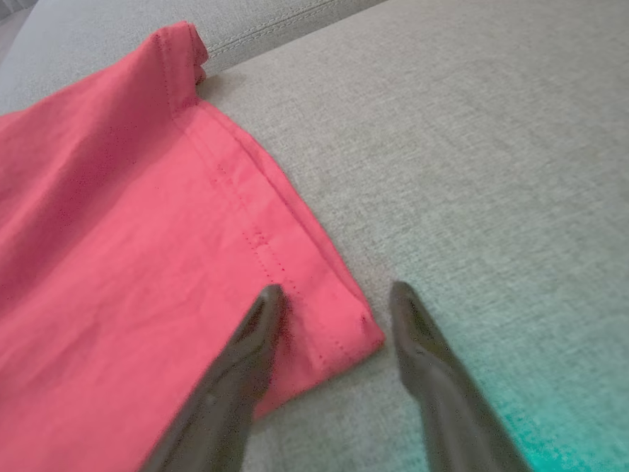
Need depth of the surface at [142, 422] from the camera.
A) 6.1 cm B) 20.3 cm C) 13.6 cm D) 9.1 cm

D)

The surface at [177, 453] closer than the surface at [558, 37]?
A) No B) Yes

B)

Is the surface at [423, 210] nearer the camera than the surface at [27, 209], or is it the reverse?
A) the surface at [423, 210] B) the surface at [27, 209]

A)

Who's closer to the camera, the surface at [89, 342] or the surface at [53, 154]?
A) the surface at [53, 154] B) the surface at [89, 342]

B)

